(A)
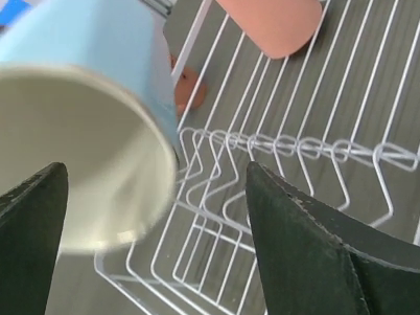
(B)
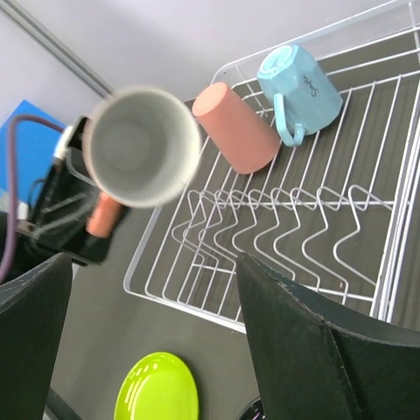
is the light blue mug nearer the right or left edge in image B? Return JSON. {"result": "right"}
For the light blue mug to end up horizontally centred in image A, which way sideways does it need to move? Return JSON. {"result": "right"}
